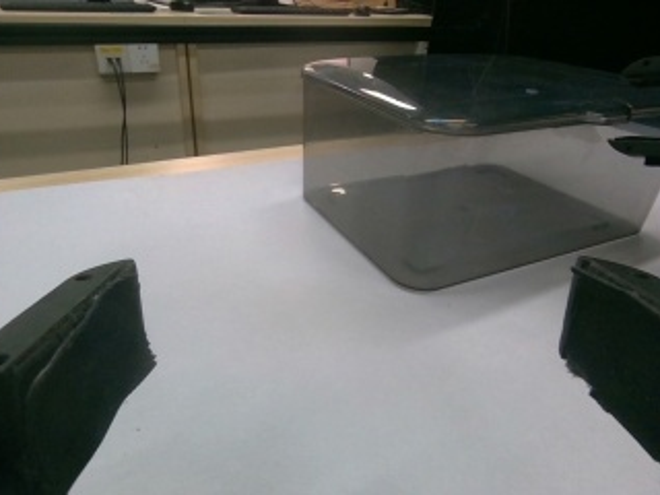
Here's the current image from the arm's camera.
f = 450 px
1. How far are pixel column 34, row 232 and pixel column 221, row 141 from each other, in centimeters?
distance from pixel column 34, row 232 to pixel column 221, row 141 is roughly 131.9 centimeters
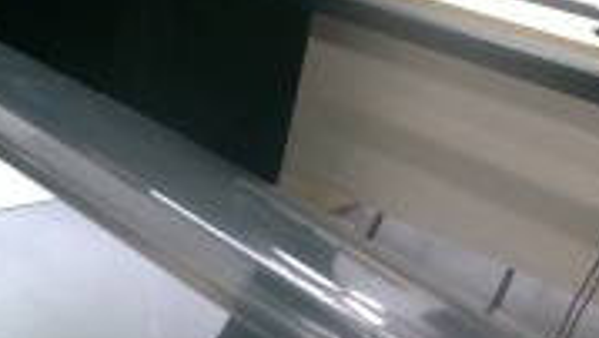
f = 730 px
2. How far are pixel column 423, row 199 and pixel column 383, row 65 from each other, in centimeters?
distance from pixel column 423, row 199 to pixel column 383, row 65 is roughly 30.6 centimeters
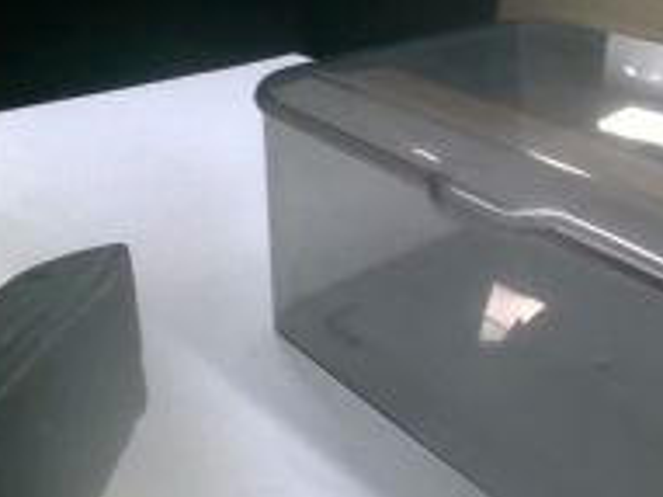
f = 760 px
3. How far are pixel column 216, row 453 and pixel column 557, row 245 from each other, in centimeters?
distance from pixel column 216, row 453 to pixel column 557, row 245 is roughly 13.6 centimeters
